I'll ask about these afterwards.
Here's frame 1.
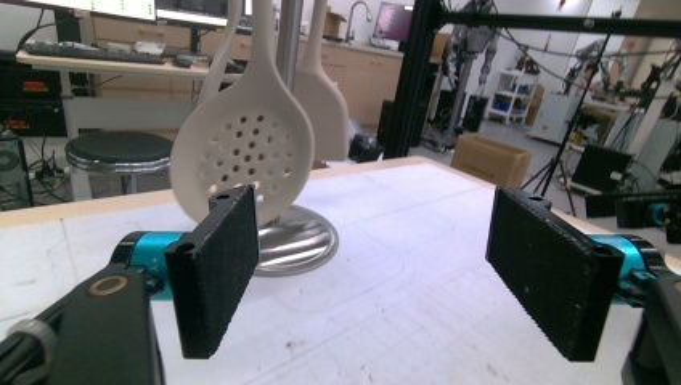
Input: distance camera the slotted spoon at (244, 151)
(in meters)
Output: 0.249 meters.
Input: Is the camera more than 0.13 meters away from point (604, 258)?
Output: No.
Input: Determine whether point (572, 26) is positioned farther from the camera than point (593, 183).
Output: No.
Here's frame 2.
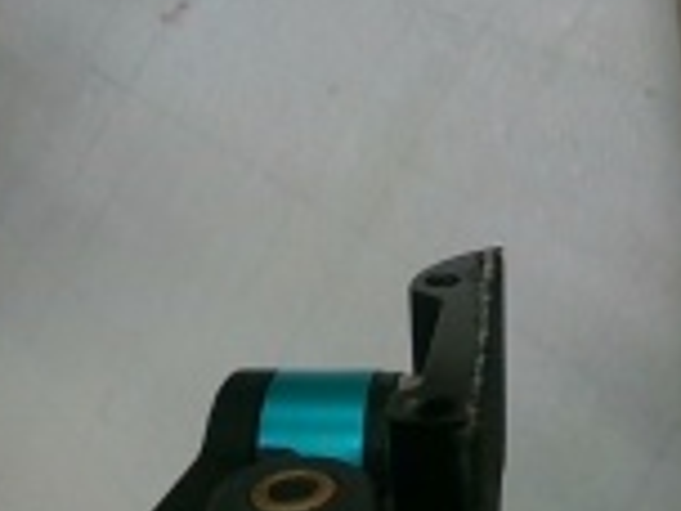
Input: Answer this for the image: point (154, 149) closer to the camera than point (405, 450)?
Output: No.
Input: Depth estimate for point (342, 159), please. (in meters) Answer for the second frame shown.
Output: 0.208 meters.
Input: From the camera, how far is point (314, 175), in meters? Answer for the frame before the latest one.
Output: 0.545 meters.
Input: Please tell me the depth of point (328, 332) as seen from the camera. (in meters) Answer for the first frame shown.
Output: 0.258 meters.
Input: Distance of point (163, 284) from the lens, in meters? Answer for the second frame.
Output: 0.231 meters.
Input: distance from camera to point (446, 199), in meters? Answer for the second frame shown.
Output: 0.186 meters.
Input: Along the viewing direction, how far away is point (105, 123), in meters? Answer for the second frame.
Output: 0.269 meters.
